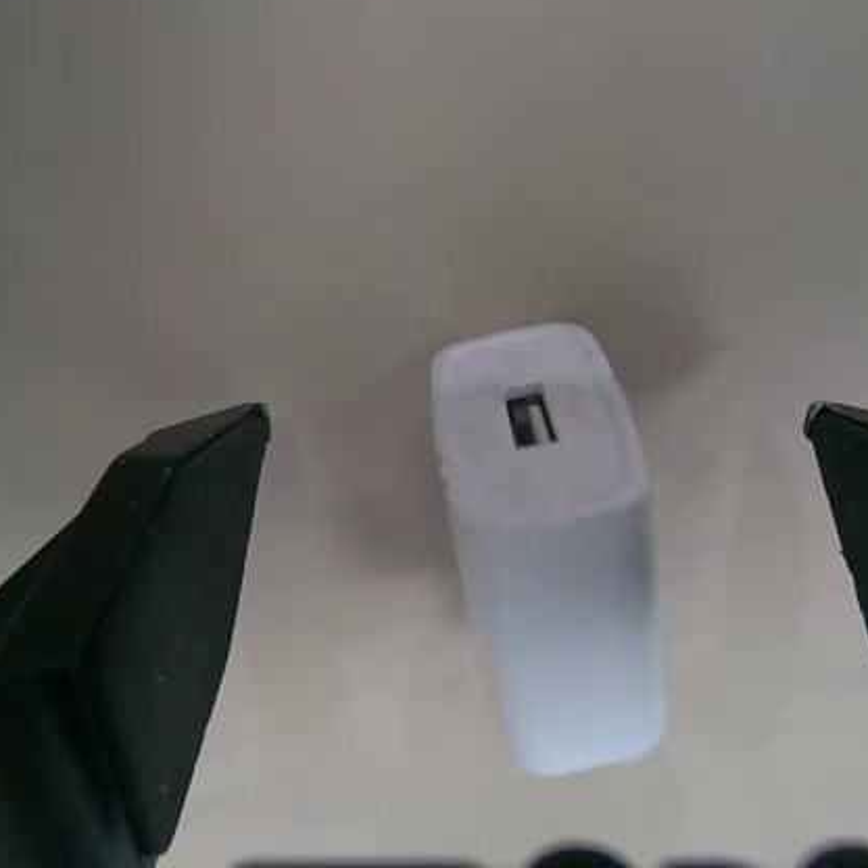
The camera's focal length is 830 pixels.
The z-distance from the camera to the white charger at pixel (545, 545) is 8 centimetres.
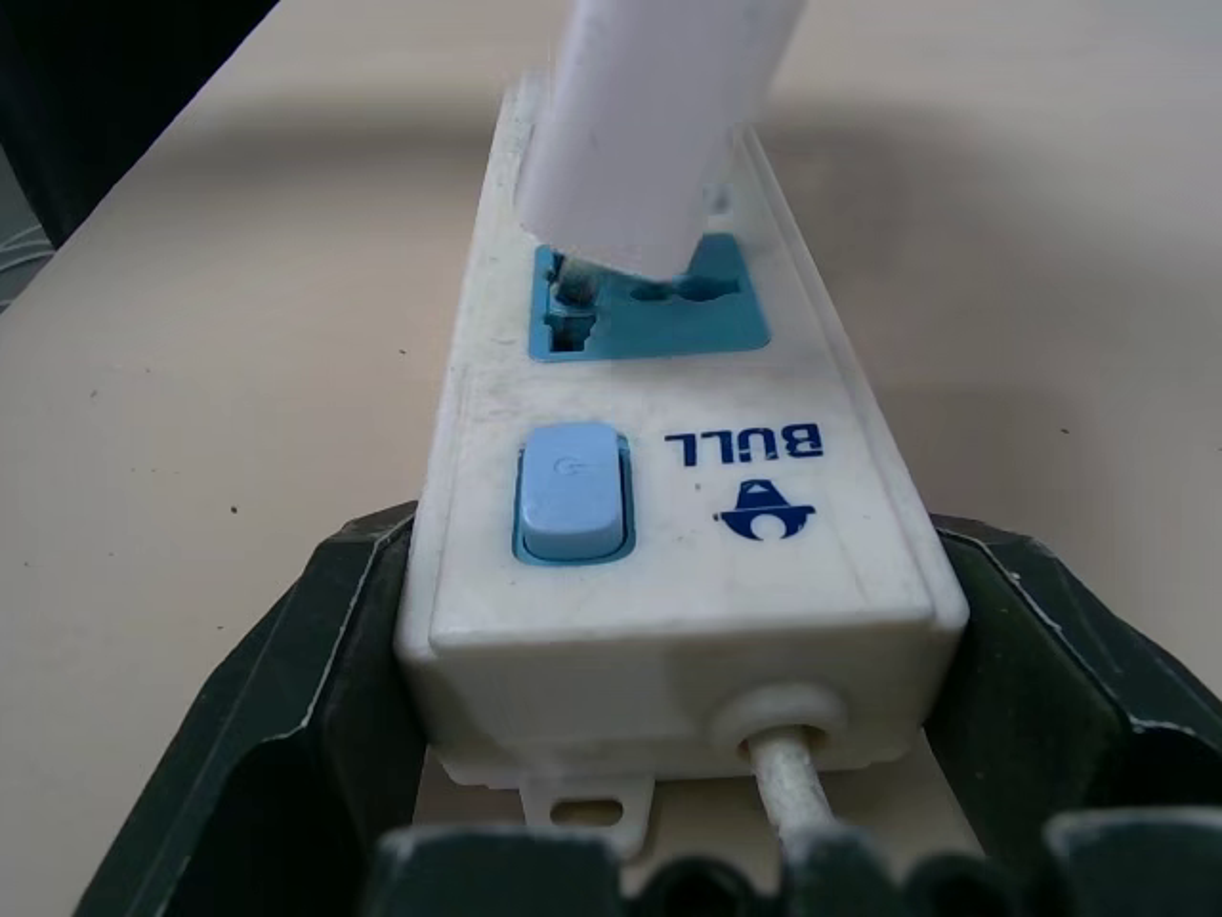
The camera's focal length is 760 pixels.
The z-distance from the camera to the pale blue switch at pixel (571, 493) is 8 centimetres.
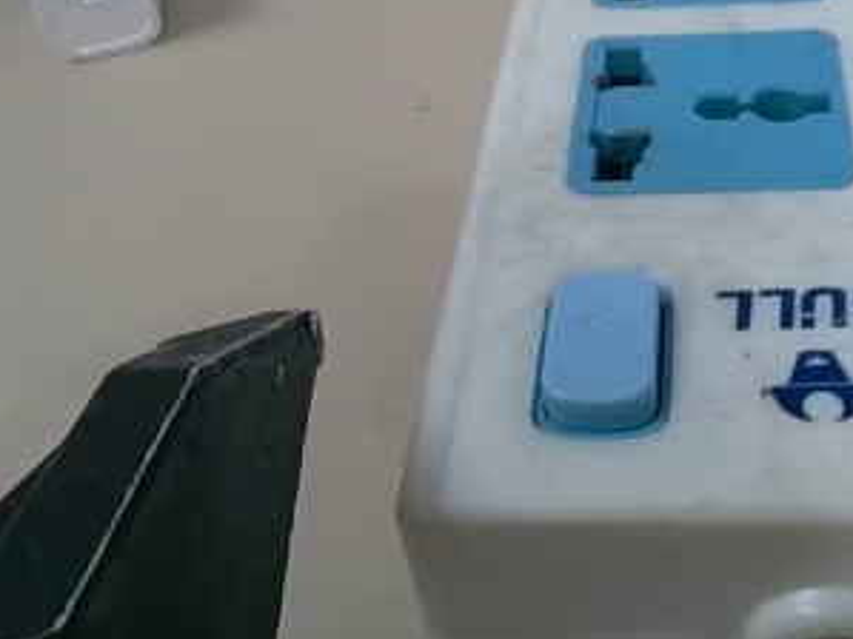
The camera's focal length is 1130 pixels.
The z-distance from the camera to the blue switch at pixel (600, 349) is 11 centimetres.
